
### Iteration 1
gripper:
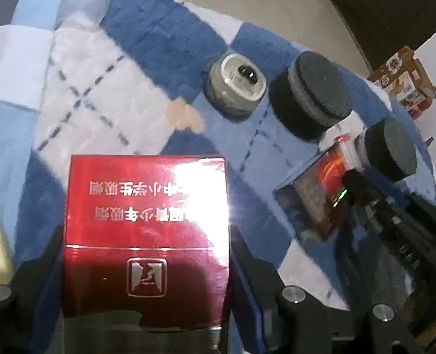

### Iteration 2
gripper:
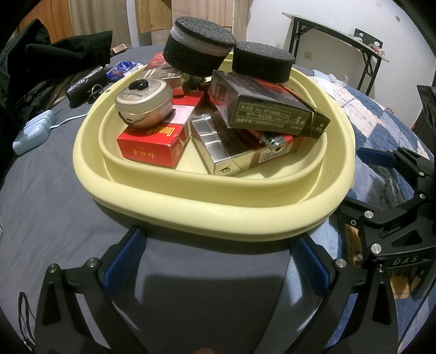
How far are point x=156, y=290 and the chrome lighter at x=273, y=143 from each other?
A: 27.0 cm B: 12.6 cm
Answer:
B
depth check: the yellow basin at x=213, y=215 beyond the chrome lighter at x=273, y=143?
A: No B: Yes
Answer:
A
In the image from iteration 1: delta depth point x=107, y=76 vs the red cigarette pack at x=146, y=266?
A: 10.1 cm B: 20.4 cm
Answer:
A
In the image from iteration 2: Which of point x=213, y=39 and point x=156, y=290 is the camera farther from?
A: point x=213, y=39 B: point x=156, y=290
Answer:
A
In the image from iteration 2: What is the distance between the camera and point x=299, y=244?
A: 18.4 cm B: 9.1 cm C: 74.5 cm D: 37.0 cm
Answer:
B
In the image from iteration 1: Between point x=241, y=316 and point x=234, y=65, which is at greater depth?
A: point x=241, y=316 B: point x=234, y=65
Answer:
B
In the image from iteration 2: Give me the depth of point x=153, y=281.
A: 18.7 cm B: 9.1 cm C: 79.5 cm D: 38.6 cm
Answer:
B
